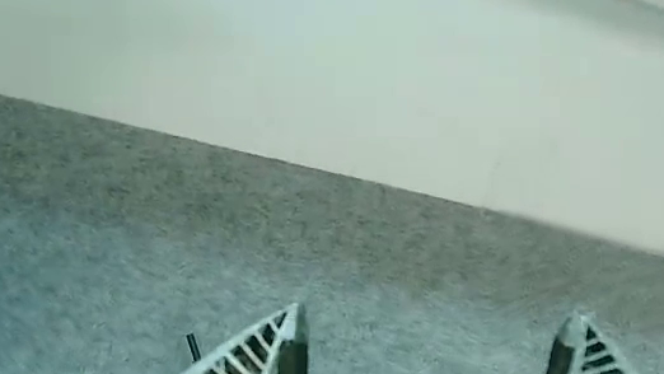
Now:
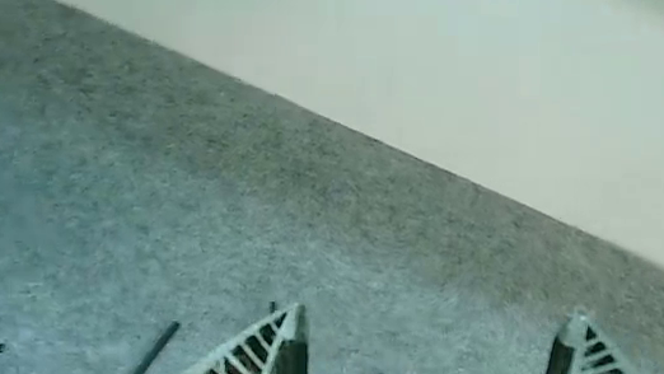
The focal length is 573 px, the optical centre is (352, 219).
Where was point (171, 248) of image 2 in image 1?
[82, 303]
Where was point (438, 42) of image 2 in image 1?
[308, 57]
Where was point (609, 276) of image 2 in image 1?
[522, 247]
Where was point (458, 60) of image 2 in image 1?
[331, 71]
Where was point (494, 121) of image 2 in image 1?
[380, 122]
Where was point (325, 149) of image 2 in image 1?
[227, 178]
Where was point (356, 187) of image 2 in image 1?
[264, 209]
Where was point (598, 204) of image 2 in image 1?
[495, 181]
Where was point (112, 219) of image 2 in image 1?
[18, 285]
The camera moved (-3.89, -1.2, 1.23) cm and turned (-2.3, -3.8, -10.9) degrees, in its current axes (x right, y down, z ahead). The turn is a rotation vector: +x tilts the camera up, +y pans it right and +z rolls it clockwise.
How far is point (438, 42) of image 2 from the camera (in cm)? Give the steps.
Match in image 1: (308, 57)
Lens distortion: small
Without the rotation = (308, 57) rotated by (2.3, 3.8, 10.9) degrees = (380, 30)
Parallax in x = 380 − 438 = -58 px
Pixels from centre = 380 − 352 = 28 px
Depth = (focal length × move right − pixels from centre × move ahead) ÷ parallax = (573 × (-3.89) − 28 × 1.23) ÷ (-58) = (-2228.97 − 34.44) ÷ (-58) = -2263.41 ÷ (-58) = 39.0 cm
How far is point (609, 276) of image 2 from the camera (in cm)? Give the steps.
Match in image 1: (522, 247)
Lens distortion: small
Without the rotation = (522, 247) rotated by (2.3, 3.8, 10.9) degrees = (557, 260)
Parallax in x = 557 − 609 = -52 px
Pixels from centre = 557 − 352 = 205 px
Depth = (focal length × move right − pixels from centre × move ahead) ÷ parallax = (573 × (-3.89) − 205 × 1.23) ÷ (-52) = (-2228.97 − 252.15) ÷ (-52) = -2481.12 ÷ (-52) = 47.7 cm
